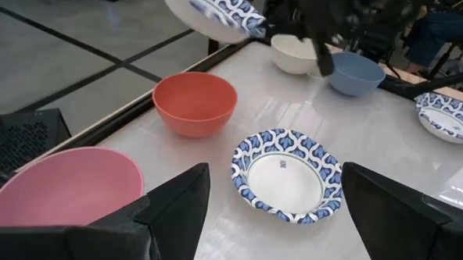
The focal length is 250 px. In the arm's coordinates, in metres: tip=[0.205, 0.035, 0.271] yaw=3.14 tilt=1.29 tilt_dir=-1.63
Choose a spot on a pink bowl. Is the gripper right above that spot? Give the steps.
Pink bowl: at (84, 182)
Going straight down, the gripper lands: below the picture
Error right in the picture ~ -0.200 m
Error up in the picture ~ 0.154 m
Picture right, in the arm's axes = (cos(yaw), sin(yaw)) = (cos(3.14), sin(3.14)) = (-1.000, 0.002)
Picture up, in the arm's axes = (-sin(yaw), cos(yaw)) = (-0.002, -1.000)
Move = error right * picture right + error up * picture up = -0.200 * (-1.000, 0.002) + 0.154 * (-0.002, -1.000) = (0.200, -0.154) m
New position = tip + move = (0.205, 0.035) + (0.200, -0.154) = (0.405, -0.119) m
Length of the move = sqrt(0.200**2 + (-0.154)**2) = 0.252 m
Lined up (within 0.02 m)? 0.252 >= 0.02, so no
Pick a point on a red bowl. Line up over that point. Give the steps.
Red bowl: at (195, 97)
Going straight down, the gripper lands: below the picture
Error right in the picture ~ -0.092 m
Error up in the picture ~ 0.384 m
Picture right, in the arm's axes = (cos(yaw), sin(yaw)) = (cos(3.14), sin(3.14)) = (-1.000, 0.002)
Picture up, in the arm's axes = (-sin(yaw), cos(yaw)) = (-0.002, -1.000)
Move = error right * picture right + error up * picture up = -0.092 * (-1.000, 0.002) + 0.384 * (-0.002, -1.000) = (0.091, -0.384) m
New position = tip + move = (0.205, 0.035) + (0.091, -0.384) = (0.296, -0.349) m
Length of the move = sqrt(0.091**2 + (-0.384)**2) = 0.395 m
Already lined up (within 0.02 m)? 0.395 >= 0.02, so no
